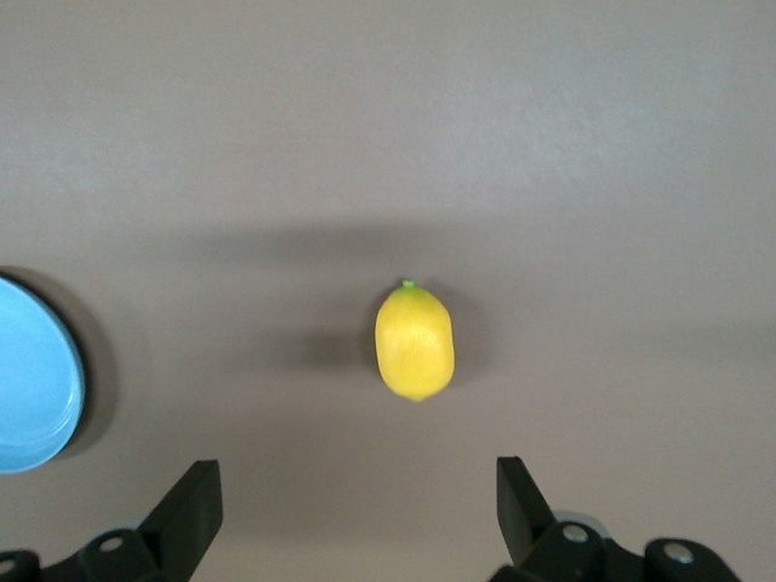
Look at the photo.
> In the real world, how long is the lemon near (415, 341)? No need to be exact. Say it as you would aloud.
nine centimetres
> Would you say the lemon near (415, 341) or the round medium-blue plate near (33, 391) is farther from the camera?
the round medium-blue plate
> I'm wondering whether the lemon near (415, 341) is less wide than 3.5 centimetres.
no
